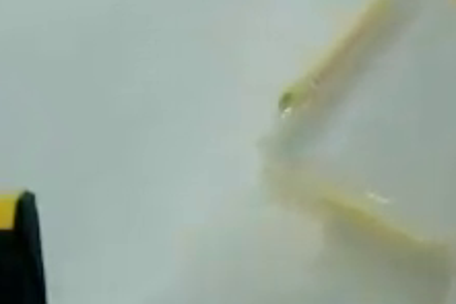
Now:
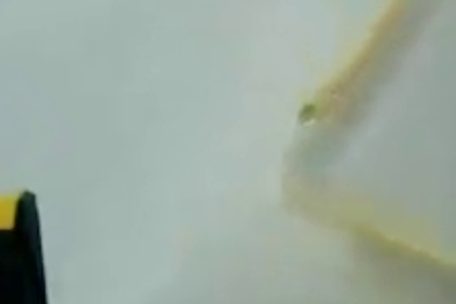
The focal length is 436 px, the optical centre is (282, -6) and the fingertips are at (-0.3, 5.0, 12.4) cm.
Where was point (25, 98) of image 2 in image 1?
[18, 86]
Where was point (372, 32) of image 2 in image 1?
[352, 28]
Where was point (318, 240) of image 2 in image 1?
[298, 223]
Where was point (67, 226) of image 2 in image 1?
[61, 215]
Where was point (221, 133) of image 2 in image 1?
[206, 121]
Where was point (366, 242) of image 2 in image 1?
[344, 226]
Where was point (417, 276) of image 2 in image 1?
[395, 257]
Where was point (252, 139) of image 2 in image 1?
[235, 127]
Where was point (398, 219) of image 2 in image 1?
[377, 206]
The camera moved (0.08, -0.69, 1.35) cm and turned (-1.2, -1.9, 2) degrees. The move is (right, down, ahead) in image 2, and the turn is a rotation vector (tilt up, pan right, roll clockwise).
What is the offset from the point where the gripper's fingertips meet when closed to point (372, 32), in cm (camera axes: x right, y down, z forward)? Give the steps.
In image 1: (352, 28)
Lens distortion: too large to triangulate
Depth: about 26.4 cm
Right of the camera = (x - centre x) * depth / focal length = (372 - 282) * 26.4 / 436 = 5.4 cm
Down from the camera = (y - centre y) * depth / focal length = (32 - (-6)) * 26.4 / 436 = 2.3 cm
From the fingertips = (right, down, depth) - fingertips = (5.4, 2.3, 26.4) - (-0.3, 5.0, 12.4) = (5.7, -2.7, 14.0) cm
Would closing now pinch that exact spot? no
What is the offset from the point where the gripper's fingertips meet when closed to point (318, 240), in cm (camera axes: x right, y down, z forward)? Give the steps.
In image 1: (298, 223)
Lens distortion: too large to triangulate
Depth: about 16.6 cm
Right of the camera: about 1.6 cm
Down from the camera: about 10.6 cm
From the fingertips = (right, down, depth) - fingertips = (1.6, 10.6, 16.6) - (-0.3, 5.0, 12.4) = (1.9, 5.6, 4.2) cm
Would closing now pinch that exact spot? no
